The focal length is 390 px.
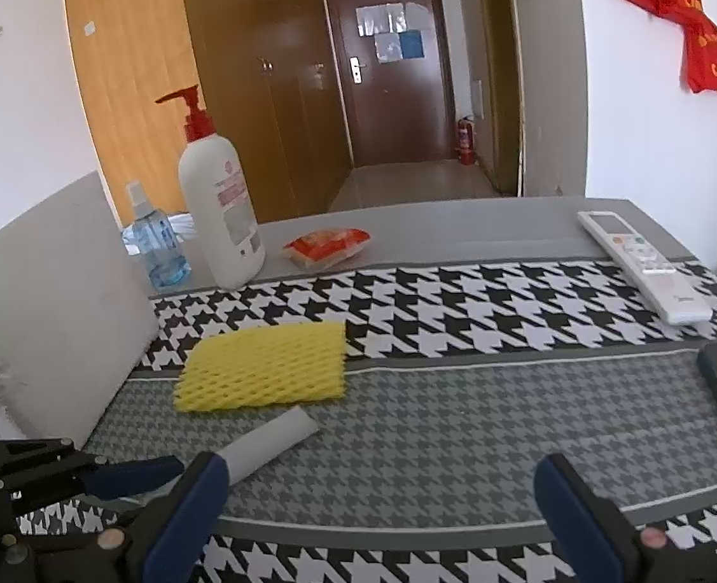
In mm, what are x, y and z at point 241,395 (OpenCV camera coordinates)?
(-71, 61, 221)

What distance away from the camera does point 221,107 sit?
4.409 feet

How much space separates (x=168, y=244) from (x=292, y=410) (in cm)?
28.5

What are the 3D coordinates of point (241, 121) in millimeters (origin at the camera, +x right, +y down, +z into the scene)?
(-499, -737, 1505)

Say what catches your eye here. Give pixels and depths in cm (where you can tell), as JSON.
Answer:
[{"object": "white remote", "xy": [644, 266], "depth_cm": 25.1}, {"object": "net", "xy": [266, 375]}, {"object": "strip", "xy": [272, 438], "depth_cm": 19.2}, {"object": "white pump bottle", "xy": [221, 212], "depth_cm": 33.0}, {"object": "small spray bottle", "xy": [158, 244], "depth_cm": 38.7}, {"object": "red snack packet", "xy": [326, 244], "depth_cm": 35.1}]

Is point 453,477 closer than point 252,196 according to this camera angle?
Yes

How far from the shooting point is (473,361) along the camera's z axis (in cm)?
22.8

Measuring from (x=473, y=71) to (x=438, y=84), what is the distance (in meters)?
0.41

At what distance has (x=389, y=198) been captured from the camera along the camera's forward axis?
111.14 inches

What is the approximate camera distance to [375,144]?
3622 mm

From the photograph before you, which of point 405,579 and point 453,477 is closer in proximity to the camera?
point 405,579

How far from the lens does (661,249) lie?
0.31m

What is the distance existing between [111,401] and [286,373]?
16.0cm

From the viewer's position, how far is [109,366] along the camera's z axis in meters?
0.26

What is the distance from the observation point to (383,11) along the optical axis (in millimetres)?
2903

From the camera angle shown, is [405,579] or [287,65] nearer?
[405,579]

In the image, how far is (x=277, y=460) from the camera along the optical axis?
0.623ft

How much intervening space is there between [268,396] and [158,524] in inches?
6.06
